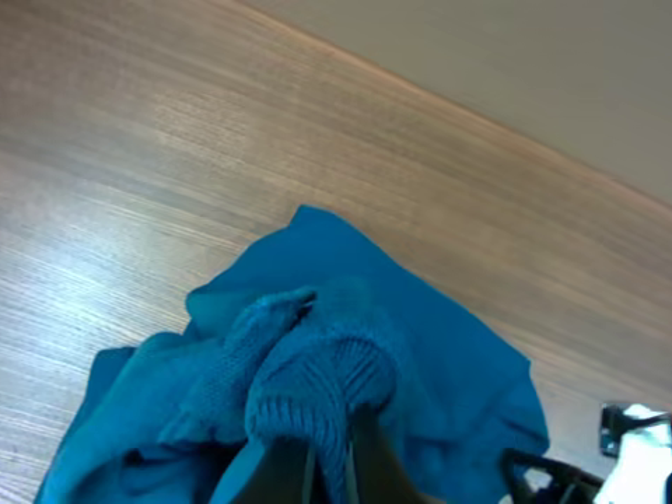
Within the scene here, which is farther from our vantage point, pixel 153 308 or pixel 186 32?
pixel 186 32

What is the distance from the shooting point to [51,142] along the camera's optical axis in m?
0.41

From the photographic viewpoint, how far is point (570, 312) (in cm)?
48.3

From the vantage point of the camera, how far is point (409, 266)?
45.8 cm

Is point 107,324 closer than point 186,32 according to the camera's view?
Yes

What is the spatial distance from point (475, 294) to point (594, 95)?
0.24m

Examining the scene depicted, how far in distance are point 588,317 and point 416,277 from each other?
20.9 cm

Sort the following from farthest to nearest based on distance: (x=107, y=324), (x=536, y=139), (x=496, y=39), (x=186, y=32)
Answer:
(x=536, y=139) > (x=186, y=32) > (x=496, y=39) > (x=107, y=324)

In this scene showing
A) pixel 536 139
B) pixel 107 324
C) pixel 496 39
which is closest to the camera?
pixel 107 324

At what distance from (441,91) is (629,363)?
1.195 feet

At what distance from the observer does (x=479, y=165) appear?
20.29 inches

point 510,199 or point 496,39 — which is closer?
point 496,39

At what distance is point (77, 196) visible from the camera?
0.41 m

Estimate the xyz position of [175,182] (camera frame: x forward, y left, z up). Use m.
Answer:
(0.429, 0.151, 0.065)

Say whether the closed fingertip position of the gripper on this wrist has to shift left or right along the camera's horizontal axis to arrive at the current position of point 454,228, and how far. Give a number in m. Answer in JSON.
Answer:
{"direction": "right", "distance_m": 0.126}

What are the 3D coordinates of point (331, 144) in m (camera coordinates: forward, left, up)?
(0.481, 0.005, 0.113)

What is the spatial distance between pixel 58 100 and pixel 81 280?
7.14 inches

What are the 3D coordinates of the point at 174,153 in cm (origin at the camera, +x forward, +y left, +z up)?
(43.8, 15.6, 9.5)

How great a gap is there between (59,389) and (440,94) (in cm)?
48.4

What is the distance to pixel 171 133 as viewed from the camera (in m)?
0.44

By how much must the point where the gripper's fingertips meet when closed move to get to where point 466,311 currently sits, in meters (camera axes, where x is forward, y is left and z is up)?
(0.343, -0.127, -0.023)

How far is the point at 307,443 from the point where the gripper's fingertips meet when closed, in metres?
0.02

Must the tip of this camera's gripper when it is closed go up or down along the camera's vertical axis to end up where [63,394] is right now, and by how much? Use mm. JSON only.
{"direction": "down", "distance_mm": 78}

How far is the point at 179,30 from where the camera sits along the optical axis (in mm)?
483

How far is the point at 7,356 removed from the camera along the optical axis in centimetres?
35.4

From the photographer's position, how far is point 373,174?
481 mm

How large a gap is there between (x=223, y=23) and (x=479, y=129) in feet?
1.03
